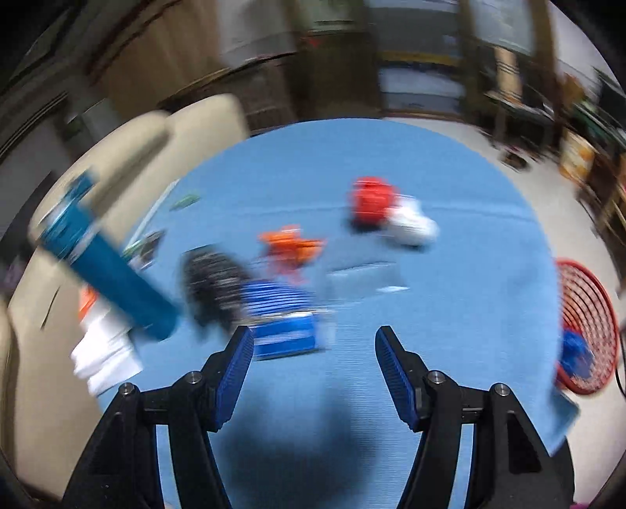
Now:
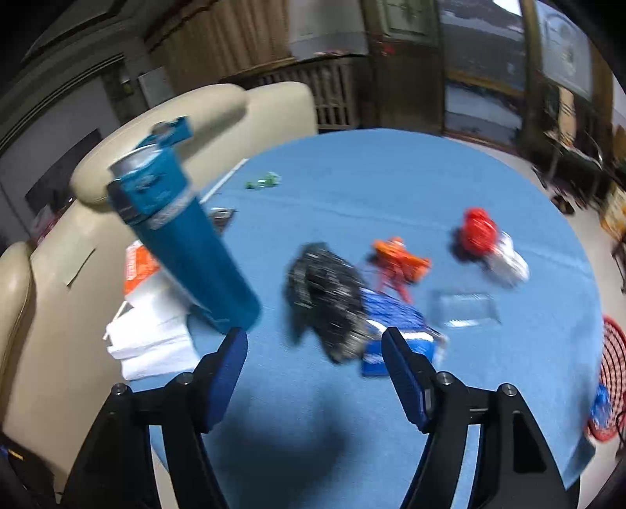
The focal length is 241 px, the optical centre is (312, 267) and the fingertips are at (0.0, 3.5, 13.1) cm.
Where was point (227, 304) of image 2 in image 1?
[145, 313]
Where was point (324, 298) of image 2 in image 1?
[209, 294]
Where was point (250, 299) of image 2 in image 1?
[166, 305]
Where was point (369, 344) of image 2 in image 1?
[258, 329]
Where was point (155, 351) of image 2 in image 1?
[108, 364]
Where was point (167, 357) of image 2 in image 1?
[116, 367]
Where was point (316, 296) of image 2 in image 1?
[208, 294]
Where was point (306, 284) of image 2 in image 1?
[193, 285]
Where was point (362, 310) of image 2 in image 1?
[241, 300]
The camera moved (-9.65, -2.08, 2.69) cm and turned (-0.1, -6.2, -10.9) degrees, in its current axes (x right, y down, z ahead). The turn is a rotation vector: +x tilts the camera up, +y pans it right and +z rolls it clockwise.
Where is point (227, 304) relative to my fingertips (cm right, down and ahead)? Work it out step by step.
In image 1: (145, 313)
Lens distortion: too large to triangulate
Depth by eye ≈ 23.3 cm
Right of the camera ≈ -8.6 cm
Down from the camera ≈ 3.8 cm
Offset = (right, down, depth) − fingertips = (-8.6, 3.8, 23.3) − (0.0, 3.5, 13.1) = (-8.6, 0.3, 10.2) cm
Between the fingers? no
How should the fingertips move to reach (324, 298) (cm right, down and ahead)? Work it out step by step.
In image 1: (209, 294)
Lens distortion: too large to triangulate
Depth by eye ≈ 22.6 cm
Right of the camera = (x − centre x) × depth / focal length = (324 − 312) × 22.6 / 241 = 1.1 cm
Down from the camera = (y − centre y) × depth / focal length = (298 − 267) × 22.6 / 241 = 2.9 cm
Offset = (right, down, depth) − fingertips = (1.1, 2.9, 22.6) − (0.0, 3.5, 13.1) = (1.1, -0.6, 9.5) cm
Between the fingers? no
